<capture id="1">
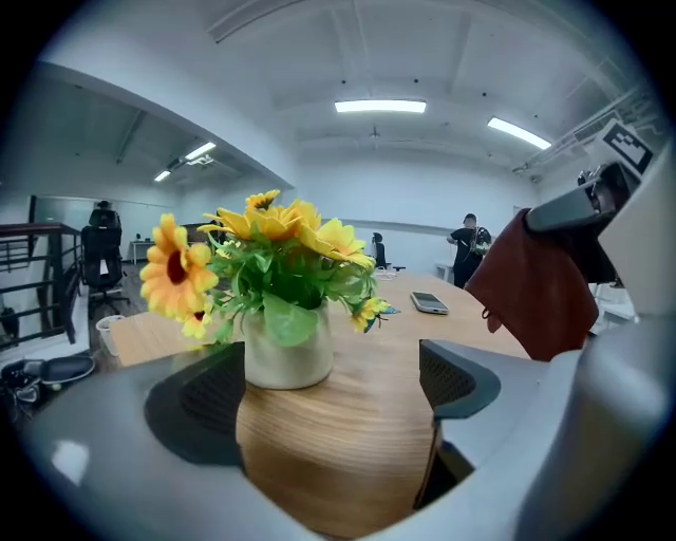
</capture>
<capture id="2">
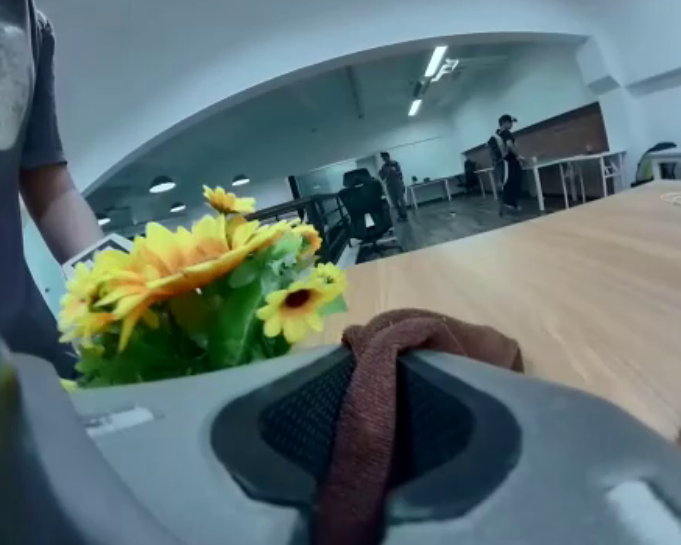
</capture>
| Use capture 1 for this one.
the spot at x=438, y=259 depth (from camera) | 2.92 meters |
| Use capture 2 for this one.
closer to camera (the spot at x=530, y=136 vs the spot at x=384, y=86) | the spot at x=530, y=136 |
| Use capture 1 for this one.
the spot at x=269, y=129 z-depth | 2.09 meters |
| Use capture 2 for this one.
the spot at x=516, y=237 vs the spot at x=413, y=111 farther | the spot at x=413, y=111 |
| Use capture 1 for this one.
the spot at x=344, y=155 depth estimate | 3.07 meters |
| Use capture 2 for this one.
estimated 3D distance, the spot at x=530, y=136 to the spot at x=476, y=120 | 1.52 meters |
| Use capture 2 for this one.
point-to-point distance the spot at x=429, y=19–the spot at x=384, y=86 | 3.45 meters |
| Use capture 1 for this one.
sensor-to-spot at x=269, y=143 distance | 2.20 meters |
